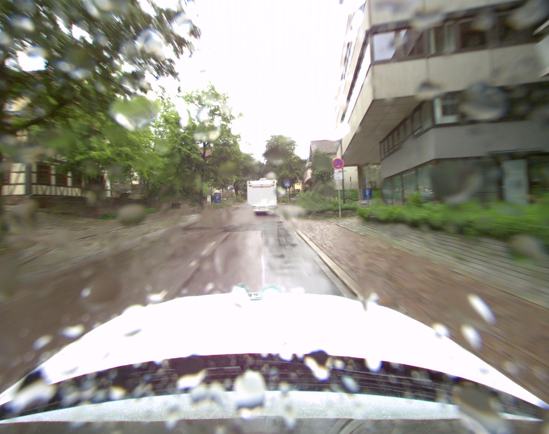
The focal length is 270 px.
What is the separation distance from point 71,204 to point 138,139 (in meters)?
5.93

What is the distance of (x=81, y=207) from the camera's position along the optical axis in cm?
1634

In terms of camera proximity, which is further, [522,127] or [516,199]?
[522,127]

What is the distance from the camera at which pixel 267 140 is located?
4755cm

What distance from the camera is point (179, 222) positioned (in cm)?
1603

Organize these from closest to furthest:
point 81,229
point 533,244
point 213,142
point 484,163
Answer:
point 533,244, point 81,229, point 484,163, point 213,142

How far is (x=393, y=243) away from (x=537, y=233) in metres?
3.42

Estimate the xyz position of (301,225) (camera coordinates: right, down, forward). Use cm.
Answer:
(124, 35, 1317)

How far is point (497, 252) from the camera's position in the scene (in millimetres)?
4909

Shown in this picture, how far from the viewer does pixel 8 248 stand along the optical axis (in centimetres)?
633

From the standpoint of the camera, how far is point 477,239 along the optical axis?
18.0 feet

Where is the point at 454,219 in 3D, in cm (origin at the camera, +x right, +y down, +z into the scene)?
(370, 2, 585)

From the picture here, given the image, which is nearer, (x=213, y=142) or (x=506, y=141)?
(x=506, y=141)

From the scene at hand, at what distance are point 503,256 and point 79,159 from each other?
1716 cm

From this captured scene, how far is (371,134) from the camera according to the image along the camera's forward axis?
19.8 metres

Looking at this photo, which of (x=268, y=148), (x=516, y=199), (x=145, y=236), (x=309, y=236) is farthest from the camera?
(x=268, y=148)

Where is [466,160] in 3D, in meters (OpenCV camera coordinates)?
(8.67, -2.61, 12.64)

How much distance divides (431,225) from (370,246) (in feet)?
4.96

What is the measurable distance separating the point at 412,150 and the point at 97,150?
18040mm

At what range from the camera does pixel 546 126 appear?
11.8m

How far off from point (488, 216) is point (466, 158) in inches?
349

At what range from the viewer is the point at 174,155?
21.2 m

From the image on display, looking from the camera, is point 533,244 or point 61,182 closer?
point 533,244
